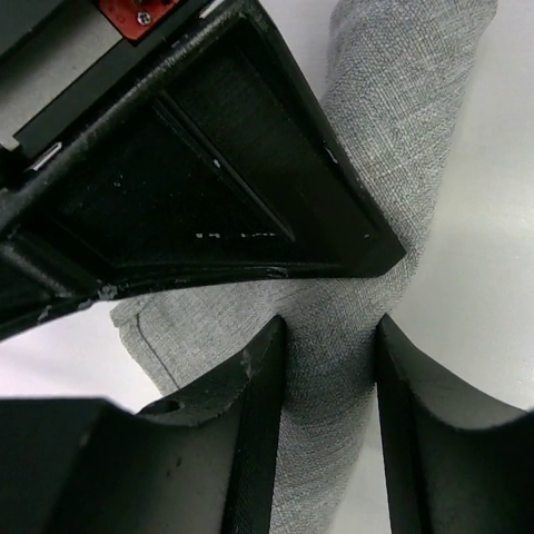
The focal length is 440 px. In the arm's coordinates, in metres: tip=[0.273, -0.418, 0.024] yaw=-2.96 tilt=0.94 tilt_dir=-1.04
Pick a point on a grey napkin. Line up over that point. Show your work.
Grey napkin: at (416, 124)
Spot straight below the gripper: (328, 323)
Offset right in the image ≈ 0.034 m
Offset up in the image ≈ 0.061 m
Image right, in the arm's axes = (cos(yaw), sin(yaw)) = (cos(-2.96), sin(-2.96)) = (-0.984, -0.181)
Image up, in the arm's axes = (-sin(yaw), cos(yaw)) = (0.181, -0.984)
Move = offset right × image right + offset up × image up = 0.034 × (-0.984, -0.181) + 0.061 × (0.181, -0.984) = (-0.022, -0.066) m
Goal = tip + move = (0.273, -0.418) + (-0.022, -0.066) = (0.251, -0.484) m
Distance to move = √((-0.022)² + (-0.066)²) = 0.070 m
Lined up to begin with (within 0.02 m)? 0.070 ≥ 0.02, so no
